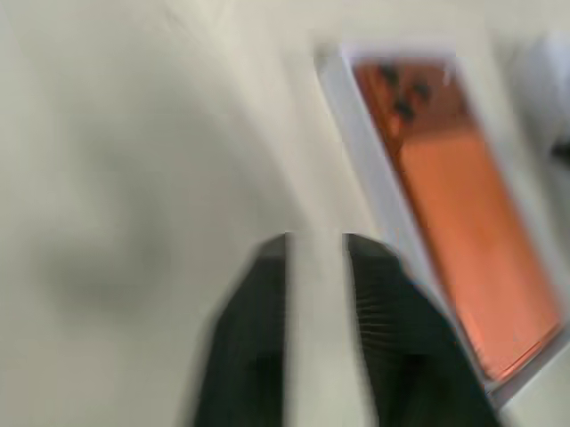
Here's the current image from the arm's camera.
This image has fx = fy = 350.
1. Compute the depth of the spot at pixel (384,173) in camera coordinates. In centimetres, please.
about 15.3 cm
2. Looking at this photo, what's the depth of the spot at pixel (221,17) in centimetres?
about 15.6 cm
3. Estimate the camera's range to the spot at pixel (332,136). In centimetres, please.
about 16.5 cm
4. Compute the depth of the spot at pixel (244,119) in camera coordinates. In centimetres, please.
about 14.6 cm
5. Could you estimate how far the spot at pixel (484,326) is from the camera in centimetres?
about 15.1 cm
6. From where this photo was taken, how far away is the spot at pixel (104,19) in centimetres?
about 13.2 cm
